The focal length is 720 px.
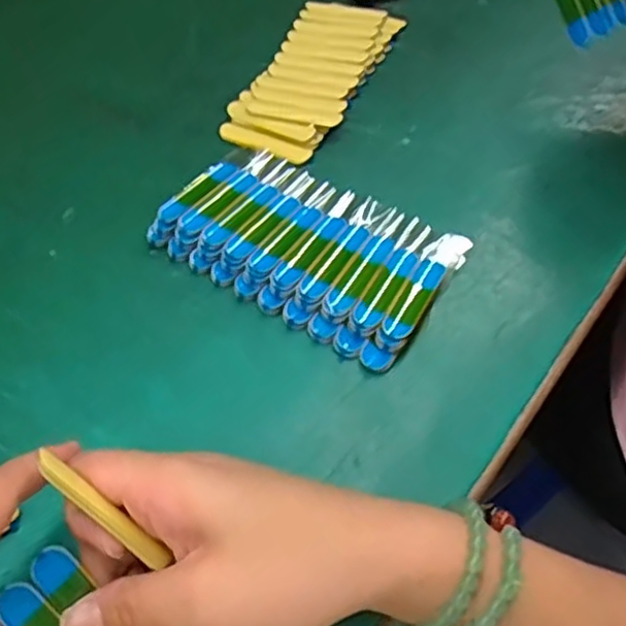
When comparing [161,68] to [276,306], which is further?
[161,68]

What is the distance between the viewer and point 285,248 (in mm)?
390

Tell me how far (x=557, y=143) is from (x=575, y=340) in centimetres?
16.1

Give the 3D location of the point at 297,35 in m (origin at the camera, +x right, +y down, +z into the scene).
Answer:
(-0.011, -0.205, 0.525)

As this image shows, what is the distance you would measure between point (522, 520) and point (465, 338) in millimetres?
541

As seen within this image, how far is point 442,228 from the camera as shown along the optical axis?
1.367 ft

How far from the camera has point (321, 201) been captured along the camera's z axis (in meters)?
0.427

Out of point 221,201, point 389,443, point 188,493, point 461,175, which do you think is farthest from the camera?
point 461,175

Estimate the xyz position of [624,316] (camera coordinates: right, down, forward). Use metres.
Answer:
(0.238, 0.001, 0.580)

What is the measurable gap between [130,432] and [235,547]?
115mm

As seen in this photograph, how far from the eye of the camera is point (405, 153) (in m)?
0.464

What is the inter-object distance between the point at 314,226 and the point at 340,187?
42 millimetres

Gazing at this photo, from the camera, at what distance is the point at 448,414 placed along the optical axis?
1.168 feet

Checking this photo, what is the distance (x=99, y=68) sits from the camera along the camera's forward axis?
1.658ft

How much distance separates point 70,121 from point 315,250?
0.205m

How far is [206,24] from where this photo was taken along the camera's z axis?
1.775 feet

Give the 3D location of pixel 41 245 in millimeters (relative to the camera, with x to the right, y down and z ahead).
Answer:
(-155, -38, 402)

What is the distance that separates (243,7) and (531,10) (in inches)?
9.02

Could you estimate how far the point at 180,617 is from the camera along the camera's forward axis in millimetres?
239

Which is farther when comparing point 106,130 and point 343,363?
point 106,130

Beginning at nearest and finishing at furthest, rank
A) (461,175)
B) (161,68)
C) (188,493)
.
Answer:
(188,493), (461,175), (161,68)

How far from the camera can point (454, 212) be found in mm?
427

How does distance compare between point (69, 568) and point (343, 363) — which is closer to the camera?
point (69, 568)
